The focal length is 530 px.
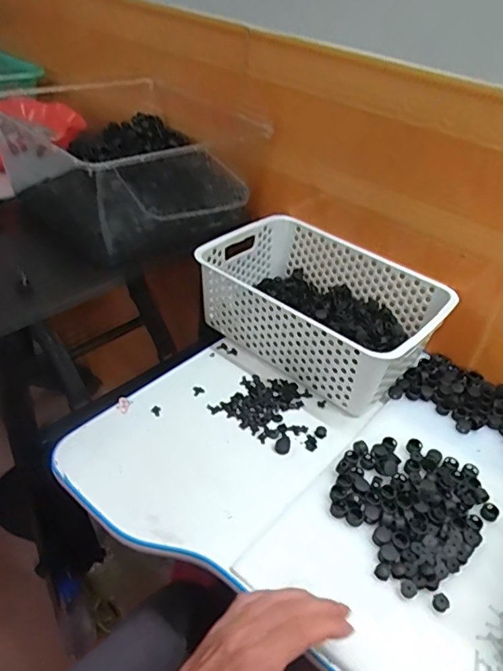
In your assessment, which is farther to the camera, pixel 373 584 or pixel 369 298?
pixel 369 298

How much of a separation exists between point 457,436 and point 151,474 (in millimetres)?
360

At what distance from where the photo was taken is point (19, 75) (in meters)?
1.037

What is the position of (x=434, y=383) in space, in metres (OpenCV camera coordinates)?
(0.239, 0.063, 0.695)

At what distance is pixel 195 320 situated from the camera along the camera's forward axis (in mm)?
856

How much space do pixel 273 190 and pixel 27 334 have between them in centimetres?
45.4

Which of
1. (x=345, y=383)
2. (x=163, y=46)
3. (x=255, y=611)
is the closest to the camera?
(x=255, y=611)

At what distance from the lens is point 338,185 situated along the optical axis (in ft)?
2.685

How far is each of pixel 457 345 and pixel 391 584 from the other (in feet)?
1.230

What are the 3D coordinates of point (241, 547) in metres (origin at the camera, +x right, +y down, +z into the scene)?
(-0.010, 0.203, 0.510)

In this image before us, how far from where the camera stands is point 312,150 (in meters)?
0.779

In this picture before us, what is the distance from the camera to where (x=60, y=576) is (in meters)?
0.917

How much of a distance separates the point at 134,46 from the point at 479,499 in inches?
42.51

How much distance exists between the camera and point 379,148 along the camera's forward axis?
708 millimetres

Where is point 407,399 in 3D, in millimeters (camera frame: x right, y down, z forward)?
(198, 82, 676)

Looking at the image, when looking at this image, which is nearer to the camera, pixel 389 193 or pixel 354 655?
pixel 354 655

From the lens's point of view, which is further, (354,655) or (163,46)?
(163,46)

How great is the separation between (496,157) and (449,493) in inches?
15.07

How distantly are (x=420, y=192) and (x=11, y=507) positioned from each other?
0.779 m

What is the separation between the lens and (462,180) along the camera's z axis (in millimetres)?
664

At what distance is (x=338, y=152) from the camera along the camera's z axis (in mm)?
765

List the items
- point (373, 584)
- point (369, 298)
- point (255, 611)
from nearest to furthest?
point (255, 611), point (373, 584), point (369, 298)

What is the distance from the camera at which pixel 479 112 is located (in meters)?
0.586
